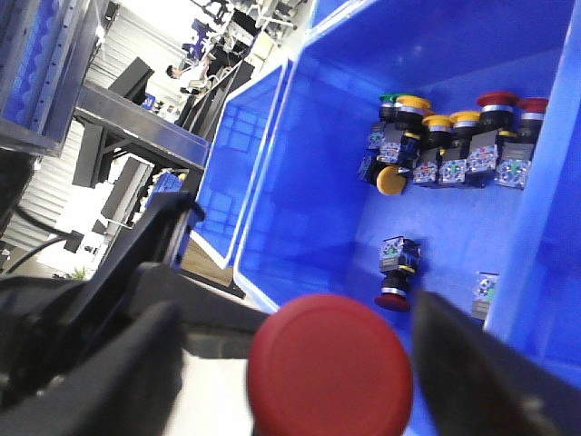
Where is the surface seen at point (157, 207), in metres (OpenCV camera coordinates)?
(-0.057, 0.000, 0.188)

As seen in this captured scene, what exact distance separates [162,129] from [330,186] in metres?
0.624

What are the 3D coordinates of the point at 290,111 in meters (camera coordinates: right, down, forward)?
(-0.005, -0.131, 0.600)

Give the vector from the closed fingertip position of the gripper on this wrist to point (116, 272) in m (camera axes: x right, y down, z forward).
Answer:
(-0.070, -0.007, 0.056)

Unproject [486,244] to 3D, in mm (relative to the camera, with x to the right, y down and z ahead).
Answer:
(187, 35, 434)

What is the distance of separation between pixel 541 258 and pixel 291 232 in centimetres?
43.0

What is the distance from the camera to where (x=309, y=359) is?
92 mm

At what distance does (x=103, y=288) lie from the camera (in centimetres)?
17.0

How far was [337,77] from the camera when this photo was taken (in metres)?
0.618

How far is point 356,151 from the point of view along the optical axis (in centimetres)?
63.7

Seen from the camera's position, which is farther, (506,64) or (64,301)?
(506,64)

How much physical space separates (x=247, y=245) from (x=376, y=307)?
7.29 inches

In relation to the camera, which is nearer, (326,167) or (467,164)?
(467,164)

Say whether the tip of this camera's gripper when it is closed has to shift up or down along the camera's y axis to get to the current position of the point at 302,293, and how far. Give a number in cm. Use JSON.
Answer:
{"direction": "down", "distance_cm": 8.0}

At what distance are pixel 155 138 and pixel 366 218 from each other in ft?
2.177

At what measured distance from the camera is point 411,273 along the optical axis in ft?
1.669

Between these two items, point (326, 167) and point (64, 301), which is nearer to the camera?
point (64, 301)

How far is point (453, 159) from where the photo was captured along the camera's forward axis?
47.2cm

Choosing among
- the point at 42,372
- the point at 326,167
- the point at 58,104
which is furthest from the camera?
the point at 58,104

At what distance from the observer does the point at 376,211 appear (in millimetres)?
620

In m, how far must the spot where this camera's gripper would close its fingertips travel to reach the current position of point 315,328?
0.023

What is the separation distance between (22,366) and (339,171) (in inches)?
20.55

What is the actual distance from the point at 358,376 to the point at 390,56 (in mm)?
511

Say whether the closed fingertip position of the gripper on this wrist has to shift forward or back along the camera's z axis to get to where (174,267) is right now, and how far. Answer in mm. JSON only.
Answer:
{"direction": "forward", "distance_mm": 72}

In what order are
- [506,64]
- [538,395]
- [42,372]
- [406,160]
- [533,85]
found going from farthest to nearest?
[406,160] → [506,64] → [533,85] → [42,372] → [538,395]

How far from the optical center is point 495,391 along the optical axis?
0.081 meters

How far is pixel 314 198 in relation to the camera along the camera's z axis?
61.9cm
